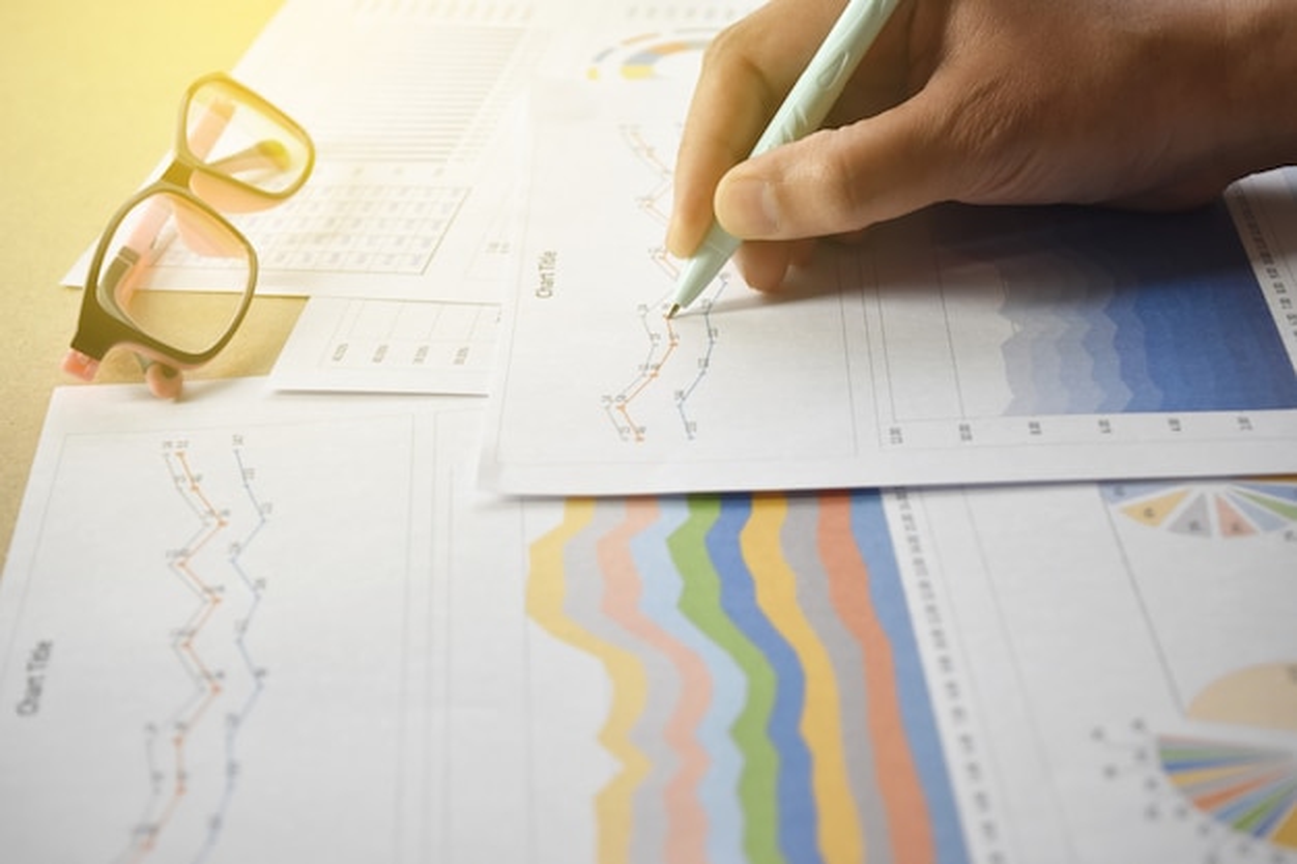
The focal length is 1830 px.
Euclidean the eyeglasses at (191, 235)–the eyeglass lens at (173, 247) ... 1.5 centimeters
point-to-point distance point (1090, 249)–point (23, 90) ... 42.6 centimeters
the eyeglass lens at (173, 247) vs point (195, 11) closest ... The eyeglass lens at (173, 247)
